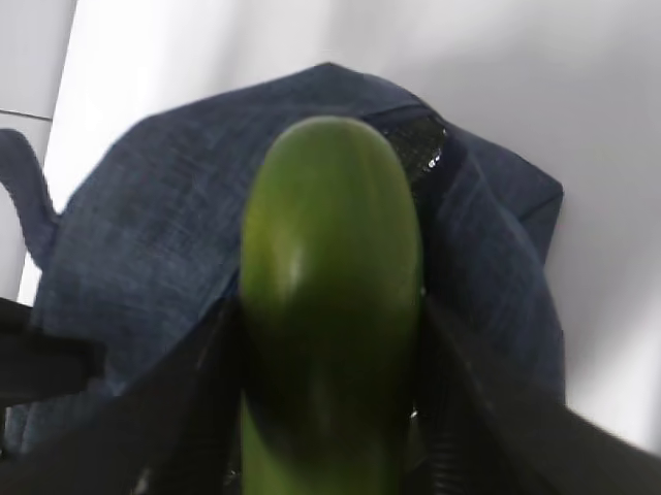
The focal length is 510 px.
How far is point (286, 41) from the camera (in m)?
0.366
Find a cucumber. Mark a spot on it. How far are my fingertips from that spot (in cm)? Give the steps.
Where the fingertips would meet: at (328, 334), depth ~ 12.1 cm
Cucumber: at (332, 278), depth ~ 9.3 cm
Forward = object depth - fingertip depth = 9.3 - 12.1 = -2.8 cm
Right of the fingertips ~ 0.1 cm
Down from the fingertips ~ -1.6 cm
Straight-line distance = sqrt(forward**2 + right**2 + down**2) = sqrt((-2.8)**2 + 0.1**2 + (-1.6)**2) = 3.2 cm
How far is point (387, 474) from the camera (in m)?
0.102
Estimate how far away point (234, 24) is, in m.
0.403
